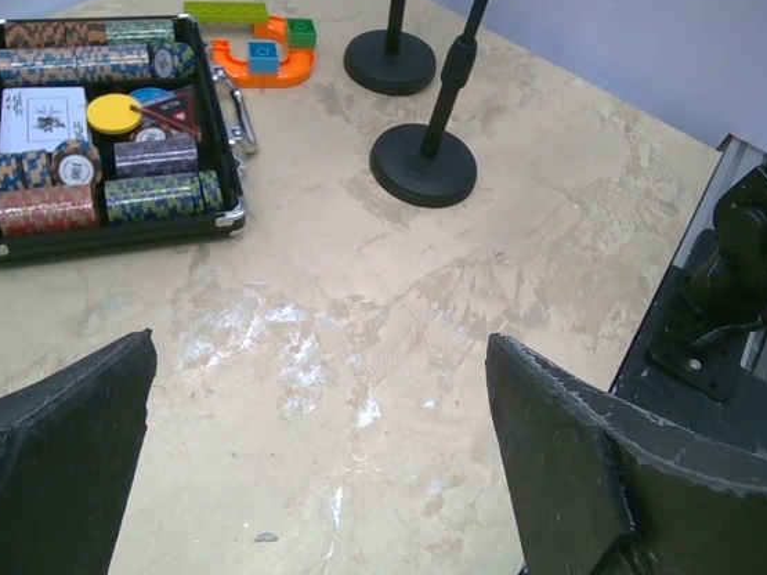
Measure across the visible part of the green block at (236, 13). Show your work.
True size ≈ 9.1 cm
Edge pixels: (187, 13), (267, 13)
Size in pixels = 267 - 187 = 80 px
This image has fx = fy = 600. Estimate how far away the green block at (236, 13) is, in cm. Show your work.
Depth = focal length * true size / size in pixels = 600 * 9.1 / 80 = 68.2 cm
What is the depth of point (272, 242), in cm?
52.0
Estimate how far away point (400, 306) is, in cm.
50.0
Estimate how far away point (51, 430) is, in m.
0.095
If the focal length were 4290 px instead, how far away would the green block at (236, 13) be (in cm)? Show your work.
Depth = focal length * true size / size in pixels = 4290 * 9.1 / 80 = 488.0 cm
